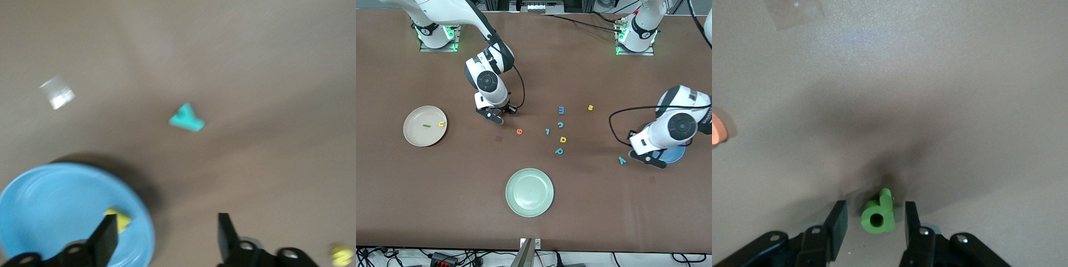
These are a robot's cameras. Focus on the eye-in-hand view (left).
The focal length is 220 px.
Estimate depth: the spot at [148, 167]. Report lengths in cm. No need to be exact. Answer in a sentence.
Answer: Seen from the camera, the spot at [148, 167] lies at a depth of 27 centimeters.
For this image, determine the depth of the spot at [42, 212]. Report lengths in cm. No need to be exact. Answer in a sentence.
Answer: The distance between the lens and the spot at [42, 212] is 29 centimeters.
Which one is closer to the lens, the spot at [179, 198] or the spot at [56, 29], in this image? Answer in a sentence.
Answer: Checking the spot at [179, 198] against the spot at [56, 29], the one with less depth is the spot at [56, 29].
